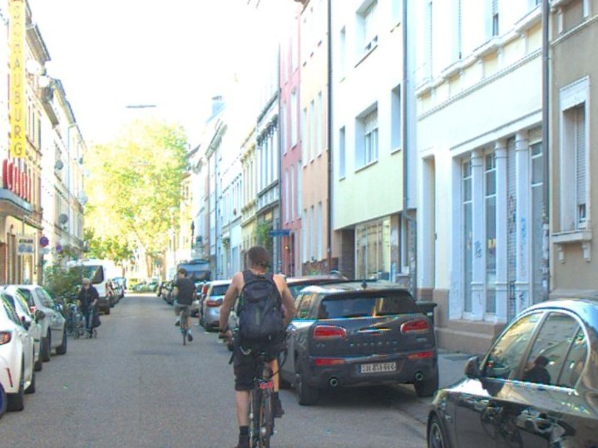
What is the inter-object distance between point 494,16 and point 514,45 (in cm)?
177

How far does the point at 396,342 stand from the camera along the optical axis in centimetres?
1660

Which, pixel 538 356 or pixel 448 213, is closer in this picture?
pixel 538 356

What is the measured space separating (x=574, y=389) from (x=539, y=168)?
15.3 metres

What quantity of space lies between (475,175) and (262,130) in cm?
4375

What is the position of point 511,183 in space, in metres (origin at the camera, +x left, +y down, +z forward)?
(-3.64, -0.66, 23.05)

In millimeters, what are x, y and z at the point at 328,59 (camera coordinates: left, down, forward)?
(-948, -4895, 42291)

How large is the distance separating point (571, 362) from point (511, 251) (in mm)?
16226

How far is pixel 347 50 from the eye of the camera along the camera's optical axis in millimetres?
39620

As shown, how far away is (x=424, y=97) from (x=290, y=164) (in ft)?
84.7

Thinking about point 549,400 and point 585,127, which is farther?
point 585,127

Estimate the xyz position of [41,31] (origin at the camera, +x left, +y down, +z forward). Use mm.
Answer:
(13680, -9770, 71676)

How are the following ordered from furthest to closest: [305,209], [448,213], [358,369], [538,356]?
[305,209]
[448,213]
[358,369]
[538,356]

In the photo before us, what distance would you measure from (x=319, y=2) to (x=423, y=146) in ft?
53.6

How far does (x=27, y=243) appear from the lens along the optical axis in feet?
212

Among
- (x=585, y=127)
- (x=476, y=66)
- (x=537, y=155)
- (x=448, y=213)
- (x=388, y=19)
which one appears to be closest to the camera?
(x=585, y=127)

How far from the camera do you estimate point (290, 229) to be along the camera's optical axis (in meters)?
52.0

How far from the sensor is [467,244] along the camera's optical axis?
2628 cm

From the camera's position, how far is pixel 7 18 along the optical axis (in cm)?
5777

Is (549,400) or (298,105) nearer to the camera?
(549,400)

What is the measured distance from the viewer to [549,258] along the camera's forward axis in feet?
64.9

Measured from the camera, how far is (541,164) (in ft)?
71.7

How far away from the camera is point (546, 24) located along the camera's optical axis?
2052 cm
